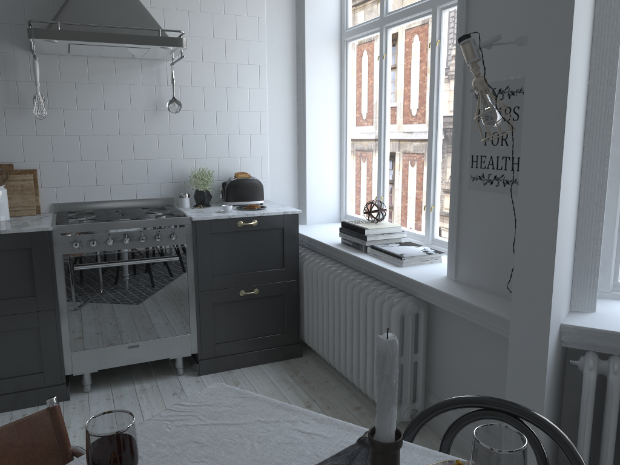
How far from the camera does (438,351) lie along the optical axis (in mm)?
2745

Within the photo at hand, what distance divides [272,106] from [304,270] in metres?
1.29

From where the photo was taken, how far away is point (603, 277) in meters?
2.26

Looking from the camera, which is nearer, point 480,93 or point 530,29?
point 530,29

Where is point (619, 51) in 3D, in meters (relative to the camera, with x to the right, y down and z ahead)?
(1.10, -0.65, 1.92)

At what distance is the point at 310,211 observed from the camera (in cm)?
420

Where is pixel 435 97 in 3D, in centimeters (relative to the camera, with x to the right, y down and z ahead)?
(73, -78, 311)

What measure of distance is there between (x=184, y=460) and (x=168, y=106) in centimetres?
292

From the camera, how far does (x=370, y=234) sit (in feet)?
10.4

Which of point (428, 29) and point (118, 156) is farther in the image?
point (118, 156)

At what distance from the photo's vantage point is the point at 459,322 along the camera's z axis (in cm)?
257

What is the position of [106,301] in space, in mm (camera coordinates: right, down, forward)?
(-1197, 405, 3165)

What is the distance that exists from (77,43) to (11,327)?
1.62 m

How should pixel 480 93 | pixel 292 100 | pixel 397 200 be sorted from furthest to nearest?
1. pixel 292 100
2. pixel 397 200
3. pixel 480 93

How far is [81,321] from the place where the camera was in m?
3.12

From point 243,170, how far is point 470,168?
201 centimetres

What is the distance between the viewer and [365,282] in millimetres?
3002

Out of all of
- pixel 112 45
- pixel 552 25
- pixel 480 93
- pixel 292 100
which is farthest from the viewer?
pixel 292 100

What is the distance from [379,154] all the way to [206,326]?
1637 millimetres

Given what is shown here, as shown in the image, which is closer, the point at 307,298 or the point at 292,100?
the point at 307,298

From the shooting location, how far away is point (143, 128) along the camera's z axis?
12.1ft

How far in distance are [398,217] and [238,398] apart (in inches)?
94.6

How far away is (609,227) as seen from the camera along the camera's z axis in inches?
87.4
